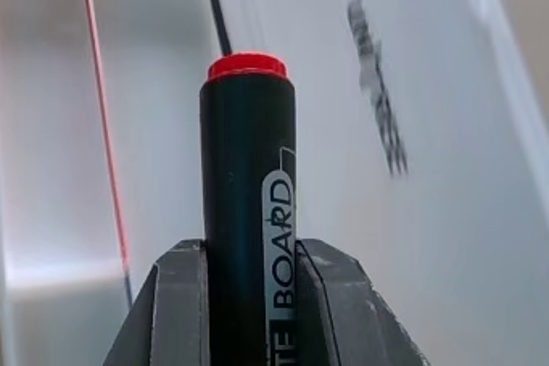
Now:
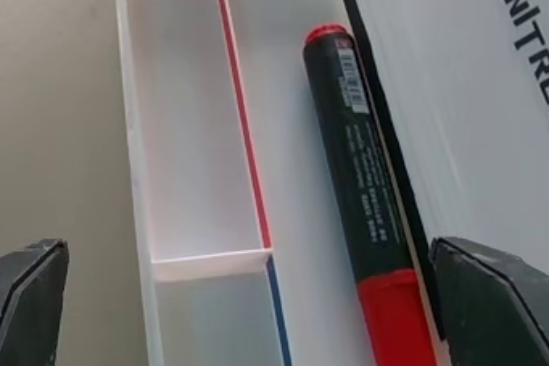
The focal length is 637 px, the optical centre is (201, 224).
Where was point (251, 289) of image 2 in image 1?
[108, 301]
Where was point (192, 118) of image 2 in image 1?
[52, 122]
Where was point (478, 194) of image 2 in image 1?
[320, 218]
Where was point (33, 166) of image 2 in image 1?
out of view
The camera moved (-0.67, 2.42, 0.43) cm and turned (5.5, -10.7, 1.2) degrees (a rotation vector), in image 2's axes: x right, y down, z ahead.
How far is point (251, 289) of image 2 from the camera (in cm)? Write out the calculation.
In image 1: (108, 301)
Lens distortion: small
Without the rotation = (108, 301) rotated by (-5.5, 10.7, -1.2) degrees = (229, 364)
Disparity in y = 364 - 289 = 75 px
Pixels from centre = 364 - 224 = 140 px
Depth = (focal length · move down - pixels from centre · move ahead) / disparity = (637 · 2.42 - 140 · 0.43) / 75 = (1541.54 - 60.2) / 75 = 1481.34 / 75 = 19.8 cm
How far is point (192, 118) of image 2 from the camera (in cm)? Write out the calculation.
In image 1: (52, 122)
Lens distortion: small
Without the rotation = (52, 122) rotated by (-5.5, 10.7, -1.2) degrees = (173, 188)
Disparity in y = 188 - 118 = 70 px
Pixels from centre = 188 - 224 = -36 px
Depth = (focal length · move down - pixels from centre · move ahead) / disparity = (637 · 2.42 - (-36) · 0.43) / 70 = (1541.54 - (-15.48)) / 70 = 1557.02 / 70 = 22.2 cm
